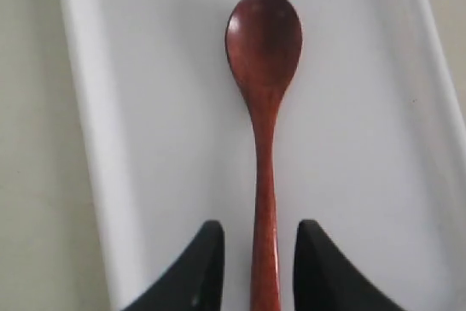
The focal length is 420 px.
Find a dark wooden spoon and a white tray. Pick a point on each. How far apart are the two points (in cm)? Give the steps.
Dark wooden spoon: at (263, 38), depth ≈ 22.1 cm
White tray: at (373, 156), depth ≈ 22.9 cm
Gap across the image ≈ 8.6 cm
Depth gap = 22.9 - 22.1 = 0.8 cm
Straight-line distance = √(gap across the image² + depth gap²) = √(8.6² + 0.8²) = 8.6 cm
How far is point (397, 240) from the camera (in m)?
0.222
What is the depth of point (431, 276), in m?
0.220
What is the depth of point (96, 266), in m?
0.226
